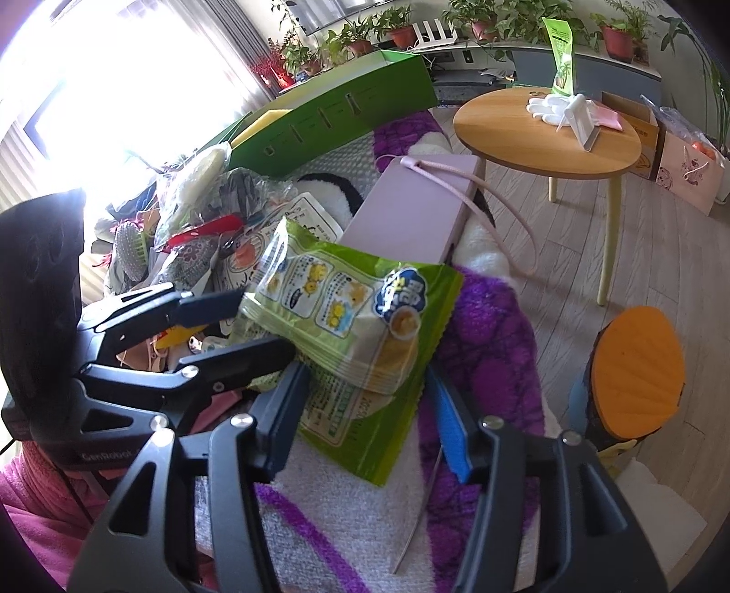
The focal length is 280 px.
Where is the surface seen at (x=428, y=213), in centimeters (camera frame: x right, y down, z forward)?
(3.7, -5.0, 16.2)

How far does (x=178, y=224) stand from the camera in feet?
0.66

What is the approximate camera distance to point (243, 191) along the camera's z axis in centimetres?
21.9

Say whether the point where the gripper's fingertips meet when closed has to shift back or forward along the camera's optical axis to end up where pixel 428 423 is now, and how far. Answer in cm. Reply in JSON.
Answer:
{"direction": "back", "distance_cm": 2.1}

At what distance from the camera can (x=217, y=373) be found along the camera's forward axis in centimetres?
10.0

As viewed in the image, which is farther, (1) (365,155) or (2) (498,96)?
(2) (498,96)

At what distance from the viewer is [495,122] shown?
40.1cm

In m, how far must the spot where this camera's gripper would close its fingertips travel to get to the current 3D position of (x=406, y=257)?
0.07

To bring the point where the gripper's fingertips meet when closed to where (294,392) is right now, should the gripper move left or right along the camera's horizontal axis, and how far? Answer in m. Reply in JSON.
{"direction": "left", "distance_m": 0.028}

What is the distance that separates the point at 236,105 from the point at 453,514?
3.02 m

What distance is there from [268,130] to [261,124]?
0.147ft

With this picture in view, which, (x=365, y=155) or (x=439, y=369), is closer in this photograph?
(x=439, y=369)

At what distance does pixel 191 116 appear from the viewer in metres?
1.81

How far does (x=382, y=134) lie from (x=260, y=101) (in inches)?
108.01

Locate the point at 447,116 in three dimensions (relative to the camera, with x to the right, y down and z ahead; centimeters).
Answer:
(42.7, -96.9, 122.9)

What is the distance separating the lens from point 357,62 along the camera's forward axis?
34.9 cm

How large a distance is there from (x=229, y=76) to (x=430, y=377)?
3014 millimetres

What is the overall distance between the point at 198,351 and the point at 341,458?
5.47 inches

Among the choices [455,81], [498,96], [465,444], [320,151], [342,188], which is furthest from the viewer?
[455,81]

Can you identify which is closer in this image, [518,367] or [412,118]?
[518,367]

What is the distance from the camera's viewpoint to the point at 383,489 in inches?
3.95

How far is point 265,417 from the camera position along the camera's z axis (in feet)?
0.26

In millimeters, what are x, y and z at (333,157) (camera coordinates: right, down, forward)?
(-37, -152, 278)

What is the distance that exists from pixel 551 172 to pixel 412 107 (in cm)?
21.3

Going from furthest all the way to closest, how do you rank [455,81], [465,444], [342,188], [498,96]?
[455,81] > [498,96] > [342,188] > [465,444]

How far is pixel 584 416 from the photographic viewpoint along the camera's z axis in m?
0.34

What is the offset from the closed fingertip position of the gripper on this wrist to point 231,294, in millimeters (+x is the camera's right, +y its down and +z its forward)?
(-80, -38, 19)
